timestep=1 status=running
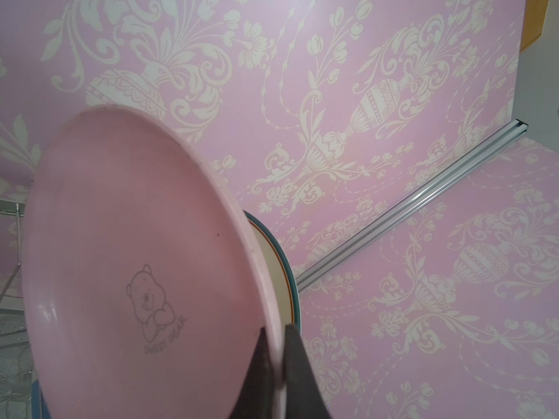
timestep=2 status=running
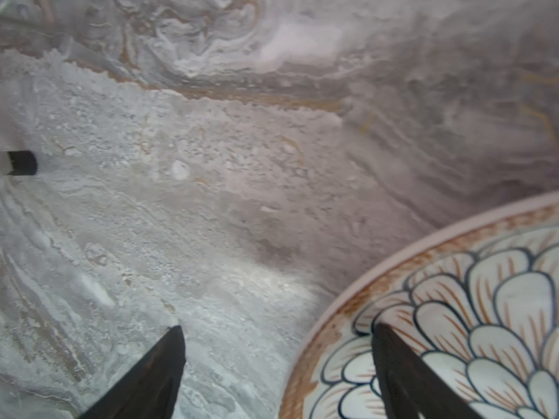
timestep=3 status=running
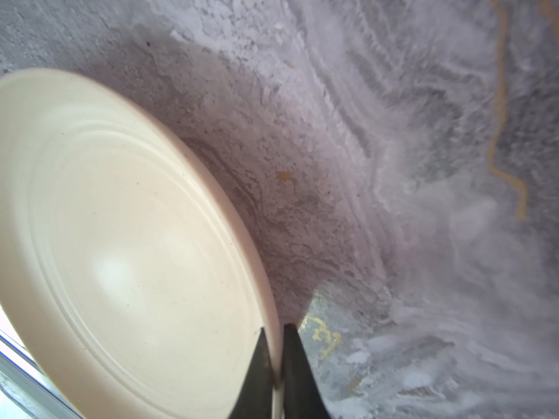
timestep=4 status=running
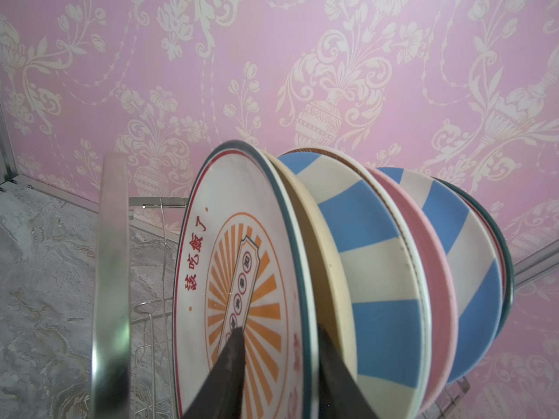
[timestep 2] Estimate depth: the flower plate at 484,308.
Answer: Roughly 9.4 cm.
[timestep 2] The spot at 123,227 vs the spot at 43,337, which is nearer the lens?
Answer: Going with the spot at 123,227.
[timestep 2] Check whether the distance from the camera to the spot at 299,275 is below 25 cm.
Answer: Yes.
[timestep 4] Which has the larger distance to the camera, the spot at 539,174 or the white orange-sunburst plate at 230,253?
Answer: I think the spot at 539,174.
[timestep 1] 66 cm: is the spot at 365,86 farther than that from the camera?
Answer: No.
